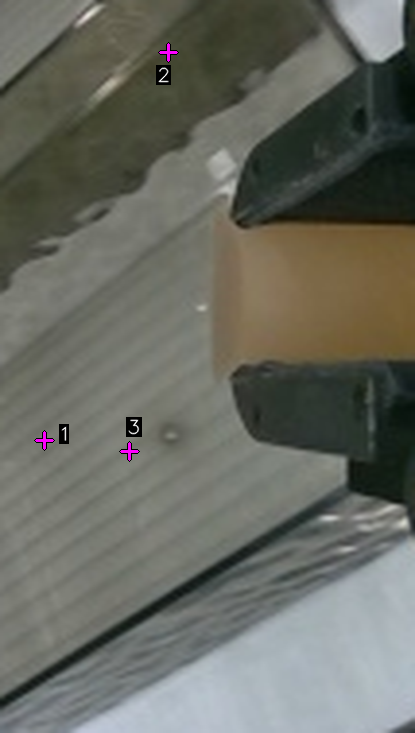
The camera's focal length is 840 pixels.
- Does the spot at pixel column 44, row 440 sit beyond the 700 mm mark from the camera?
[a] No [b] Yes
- [a] No
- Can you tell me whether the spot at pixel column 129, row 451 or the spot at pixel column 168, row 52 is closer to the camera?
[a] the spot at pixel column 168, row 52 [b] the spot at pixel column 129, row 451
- [a] the spot at pixel column 168, row 52
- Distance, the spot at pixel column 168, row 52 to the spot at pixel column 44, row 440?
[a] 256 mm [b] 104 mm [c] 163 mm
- [c] 163 mm
